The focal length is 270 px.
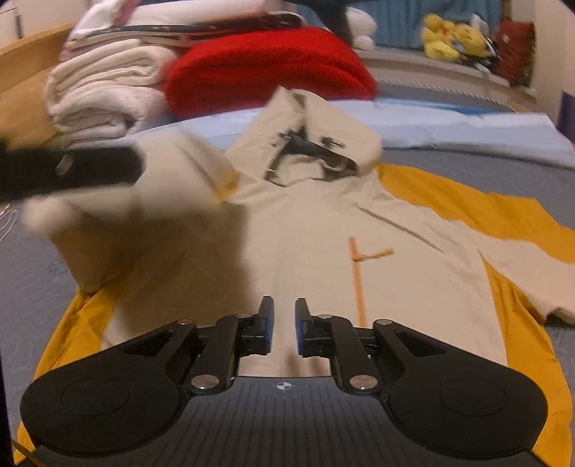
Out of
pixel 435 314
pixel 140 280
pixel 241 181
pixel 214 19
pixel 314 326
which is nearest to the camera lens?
pixel 314 326

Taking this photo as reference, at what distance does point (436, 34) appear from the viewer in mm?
918

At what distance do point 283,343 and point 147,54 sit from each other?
0.94 meters

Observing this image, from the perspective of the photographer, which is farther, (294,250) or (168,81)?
(168,81)

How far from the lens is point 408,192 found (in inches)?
17.16

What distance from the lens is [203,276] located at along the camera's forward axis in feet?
1.12

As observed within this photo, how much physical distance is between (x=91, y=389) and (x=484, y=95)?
5.094 feet

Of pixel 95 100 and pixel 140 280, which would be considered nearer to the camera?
pixel 140 280

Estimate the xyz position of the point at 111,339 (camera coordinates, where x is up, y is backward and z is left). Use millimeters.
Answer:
(-128, -270, 223)

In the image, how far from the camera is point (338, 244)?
0.37 meters

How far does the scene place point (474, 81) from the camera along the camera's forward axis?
0.89m

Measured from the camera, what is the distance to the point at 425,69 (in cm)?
93.7

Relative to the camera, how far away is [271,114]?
57.2 cm

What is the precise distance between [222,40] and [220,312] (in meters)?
0.80

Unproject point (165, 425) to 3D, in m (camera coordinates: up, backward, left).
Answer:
(-0.037, -0.039, 0.024)

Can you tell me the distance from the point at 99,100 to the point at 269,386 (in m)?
1.06

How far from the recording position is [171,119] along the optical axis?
0.77 meters

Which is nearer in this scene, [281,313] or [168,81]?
[281,313]

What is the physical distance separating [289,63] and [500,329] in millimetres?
730

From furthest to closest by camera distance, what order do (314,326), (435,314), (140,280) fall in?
(140,280) > (435,314) > (314,326)

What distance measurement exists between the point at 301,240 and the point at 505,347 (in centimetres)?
31.5

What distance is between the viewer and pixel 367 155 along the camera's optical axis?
447 mm

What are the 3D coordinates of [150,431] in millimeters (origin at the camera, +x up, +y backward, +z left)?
(-37, -36, 26)
